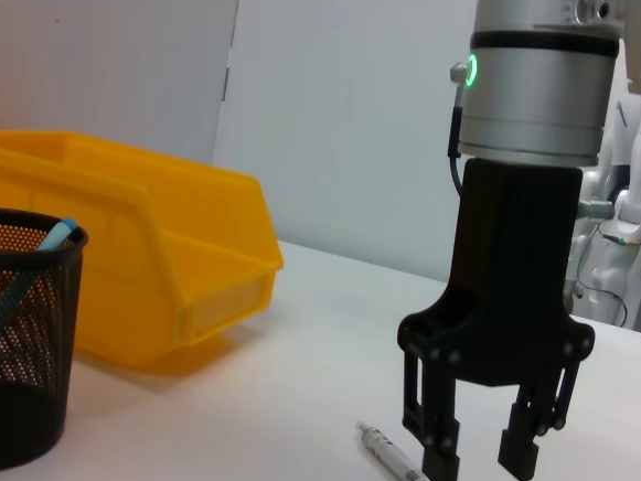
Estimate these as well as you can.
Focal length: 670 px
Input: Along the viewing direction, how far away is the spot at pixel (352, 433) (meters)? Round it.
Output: about 0.41m
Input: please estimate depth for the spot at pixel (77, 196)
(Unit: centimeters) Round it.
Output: about 41cm
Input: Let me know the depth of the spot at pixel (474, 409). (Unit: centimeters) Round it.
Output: about 47cm
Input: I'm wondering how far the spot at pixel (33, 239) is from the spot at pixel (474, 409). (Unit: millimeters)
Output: about 306mm
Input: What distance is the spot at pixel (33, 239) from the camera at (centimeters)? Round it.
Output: about 36cm
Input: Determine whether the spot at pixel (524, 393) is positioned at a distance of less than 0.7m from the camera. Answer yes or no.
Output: yes
